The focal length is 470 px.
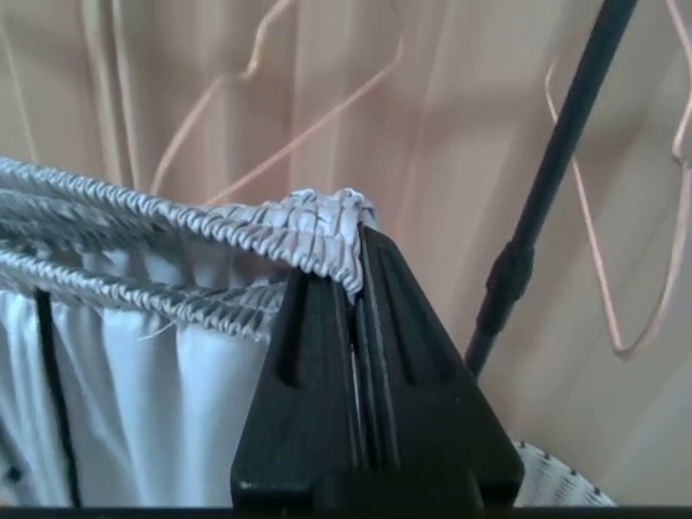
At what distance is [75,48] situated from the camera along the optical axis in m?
0.710

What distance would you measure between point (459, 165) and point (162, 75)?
48.1 cm

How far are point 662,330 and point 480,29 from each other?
1.867 feet

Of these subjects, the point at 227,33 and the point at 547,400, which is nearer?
the point at 227,33

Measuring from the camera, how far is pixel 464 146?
0.698 m

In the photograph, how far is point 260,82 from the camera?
0.701 m

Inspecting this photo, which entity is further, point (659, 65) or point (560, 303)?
point (560, 303)

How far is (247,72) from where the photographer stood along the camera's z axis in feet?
2.273

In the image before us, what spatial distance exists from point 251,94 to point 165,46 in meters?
0.149

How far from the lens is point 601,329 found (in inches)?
32.37

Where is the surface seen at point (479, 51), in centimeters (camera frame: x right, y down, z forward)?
(17.3, -27.1, 62.4)

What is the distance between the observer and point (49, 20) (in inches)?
27.24

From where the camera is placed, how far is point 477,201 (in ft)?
2.434

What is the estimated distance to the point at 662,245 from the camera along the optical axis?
725mm

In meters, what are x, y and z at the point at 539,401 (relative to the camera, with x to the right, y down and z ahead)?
(0.368, 0.271, 0.922)

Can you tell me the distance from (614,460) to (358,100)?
829 mm

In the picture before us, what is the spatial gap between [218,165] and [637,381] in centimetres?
82.4

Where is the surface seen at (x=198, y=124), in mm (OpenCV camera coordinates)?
(-243, -221, 757)

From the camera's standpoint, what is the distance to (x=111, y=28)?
689 mm

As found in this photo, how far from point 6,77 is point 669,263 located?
1114 mm
